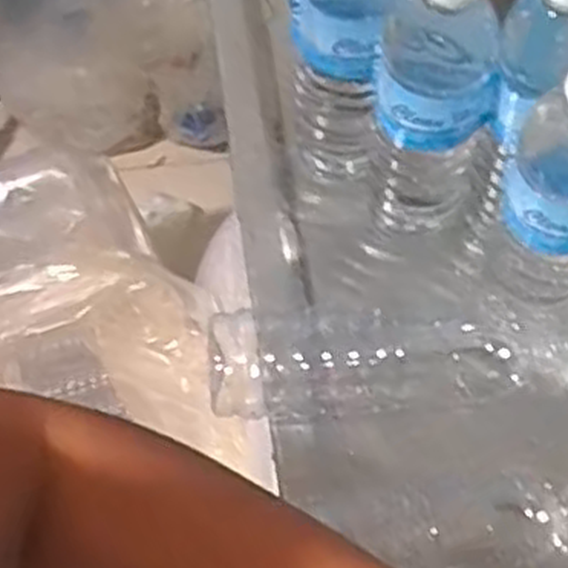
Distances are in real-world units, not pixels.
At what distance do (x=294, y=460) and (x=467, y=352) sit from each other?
121 mm

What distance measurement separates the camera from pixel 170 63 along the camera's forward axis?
1.593 metres

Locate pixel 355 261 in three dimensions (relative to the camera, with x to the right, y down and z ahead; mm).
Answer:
(47, -15, 613)

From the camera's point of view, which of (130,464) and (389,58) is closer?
(130,464)

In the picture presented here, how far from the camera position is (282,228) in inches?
24.25

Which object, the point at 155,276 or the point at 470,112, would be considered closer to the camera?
the point at 470,112

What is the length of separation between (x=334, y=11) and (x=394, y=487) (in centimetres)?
25.4

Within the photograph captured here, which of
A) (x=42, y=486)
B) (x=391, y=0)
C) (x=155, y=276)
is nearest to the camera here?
(x=42, y=486)

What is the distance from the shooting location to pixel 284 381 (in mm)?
536

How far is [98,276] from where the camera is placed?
108.4cm

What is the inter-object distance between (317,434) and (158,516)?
0.622 feet

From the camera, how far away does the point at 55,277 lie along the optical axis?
1.107 meters

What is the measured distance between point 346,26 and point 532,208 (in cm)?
14.0

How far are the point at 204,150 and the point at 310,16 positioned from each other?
1.175 metres

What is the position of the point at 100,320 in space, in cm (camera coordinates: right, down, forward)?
(-20.9, 4.2, 108.8)

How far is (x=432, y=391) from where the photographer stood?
549 mm

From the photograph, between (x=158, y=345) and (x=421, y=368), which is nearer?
(x=421, y=368)

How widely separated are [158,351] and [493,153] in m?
0.647

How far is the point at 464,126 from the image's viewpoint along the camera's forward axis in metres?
0.508

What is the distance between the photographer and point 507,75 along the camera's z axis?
1.590 feet

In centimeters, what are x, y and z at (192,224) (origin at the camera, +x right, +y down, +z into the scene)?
(-15.6, -10.2, 162.7)

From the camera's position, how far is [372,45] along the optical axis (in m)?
0.506

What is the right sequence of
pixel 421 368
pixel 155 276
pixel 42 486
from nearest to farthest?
1. pixel 42 486
2. pixel 421 368
3. pixel 155 276
